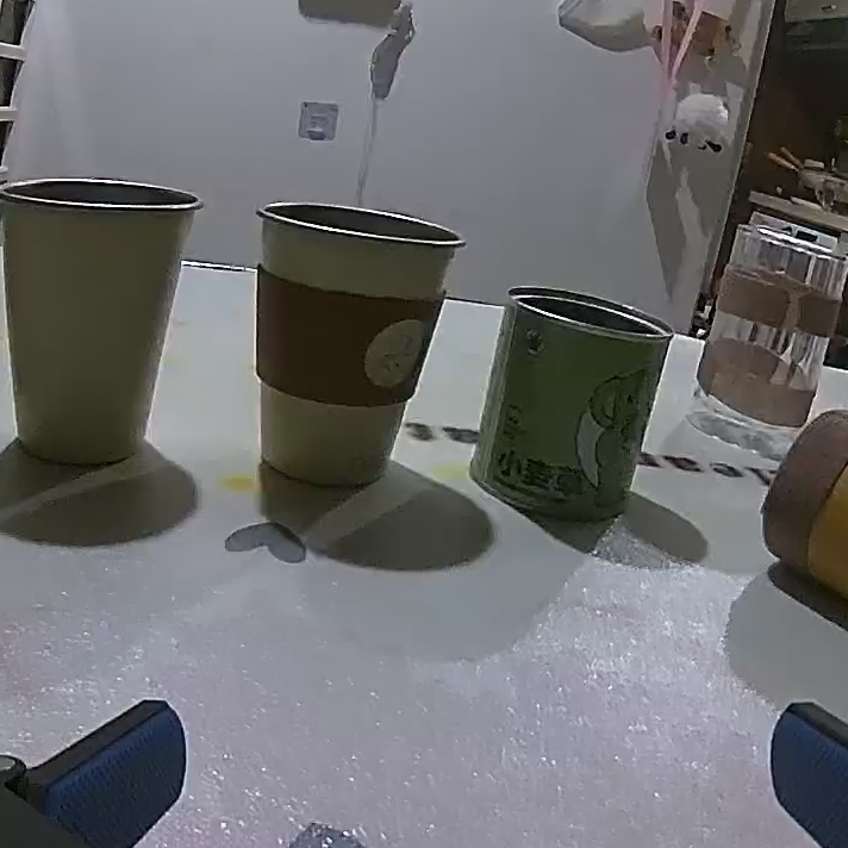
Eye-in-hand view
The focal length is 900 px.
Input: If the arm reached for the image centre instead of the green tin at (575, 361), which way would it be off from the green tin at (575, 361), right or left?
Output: left
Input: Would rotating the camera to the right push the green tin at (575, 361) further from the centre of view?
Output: no
